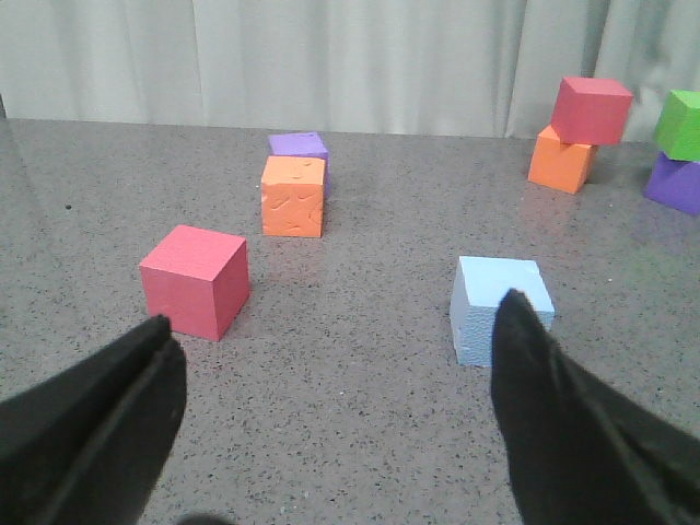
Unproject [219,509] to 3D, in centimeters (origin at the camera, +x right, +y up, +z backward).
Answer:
(-7.6, -15.5, -31.0)

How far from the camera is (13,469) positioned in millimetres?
61

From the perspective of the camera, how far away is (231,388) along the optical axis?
15.12 inches

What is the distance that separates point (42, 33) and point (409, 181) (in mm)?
537

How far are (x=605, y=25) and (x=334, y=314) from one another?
54.9 centimetres

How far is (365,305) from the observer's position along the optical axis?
0.47 meters

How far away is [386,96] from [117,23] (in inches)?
14.76

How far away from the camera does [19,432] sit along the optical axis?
65 mm

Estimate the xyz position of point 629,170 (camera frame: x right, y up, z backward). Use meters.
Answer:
(0.368, 0.090, -0.714)

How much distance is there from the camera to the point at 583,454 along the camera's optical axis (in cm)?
7.9

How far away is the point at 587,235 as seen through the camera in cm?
57.5

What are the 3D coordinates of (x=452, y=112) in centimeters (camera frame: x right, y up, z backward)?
(14.7, 18.3, -77.9)

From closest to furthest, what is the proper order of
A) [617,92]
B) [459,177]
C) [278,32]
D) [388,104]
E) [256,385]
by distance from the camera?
[256,385]
[617,92]
[459,177]
[278,32]
[388,104]

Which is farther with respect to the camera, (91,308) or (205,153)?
(205,153)

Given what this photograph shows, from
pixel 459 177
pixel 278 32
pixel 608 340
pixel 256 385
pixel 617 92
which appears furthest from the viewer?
pixel 278 32

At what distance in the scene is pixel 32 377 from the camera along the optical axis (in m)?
0.39

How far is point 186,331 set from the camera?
1.398 ft

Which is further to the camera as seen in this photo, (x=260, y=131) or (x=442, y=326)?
(x=260, y=131)

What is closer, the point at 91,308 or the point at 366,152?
the point at 91,308

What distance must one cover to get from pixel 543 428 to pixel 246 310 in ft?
1.26

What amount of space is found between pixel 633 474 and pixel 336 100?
743mm

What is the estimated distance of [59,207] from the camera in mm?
586

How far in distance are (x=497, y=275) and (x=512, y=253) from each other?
0.14 m
